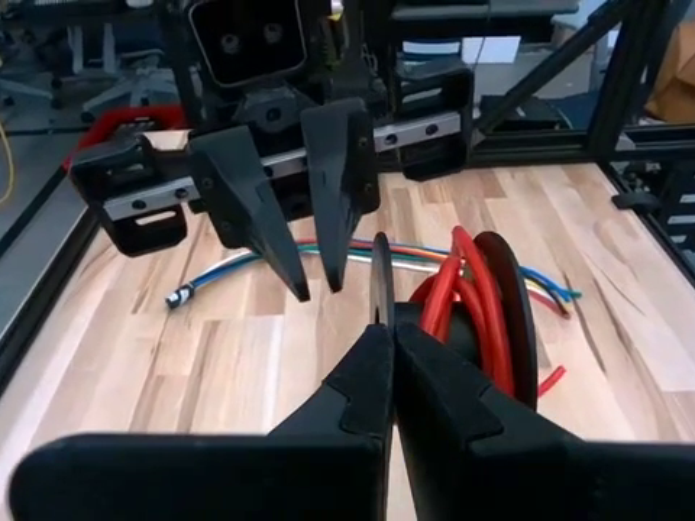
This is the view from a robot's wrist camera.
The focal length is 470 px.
Prompt: Looking at this photo, what's the depth of the surface at (672, 375), in meters? Digits only.
Response: 0.441

Prompt: Looking at this photo, what's the depth of the surface at (232, 229), in meters? Digits only.
Response: 0.215

Prompt: Looking at this photo, what's the depth of the surface at (327, 51), in meters? Digits only.
Response: 0.220

Prompt: Looking at this photo, what's the depth of the surface at (283, 75), in meters? Digits only.
Response: 0.217

Prompt: Looking at this photo, what's the depth of the surface at (410, 449), in meters? Digits only.
Response: 0.085

